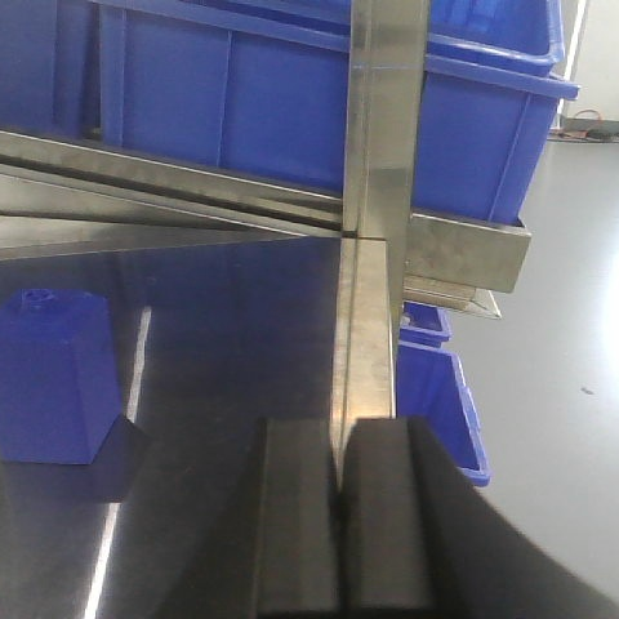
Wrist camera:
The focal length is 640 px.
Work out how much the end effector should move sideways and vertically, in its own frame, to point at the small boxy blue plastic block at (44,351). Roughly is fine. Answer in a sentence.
Move the gripper 0.13m to the left and 0.06m down.
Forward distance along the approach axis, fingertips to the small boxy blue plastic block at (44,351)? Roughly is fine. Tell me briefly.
Roughly 0.16m.
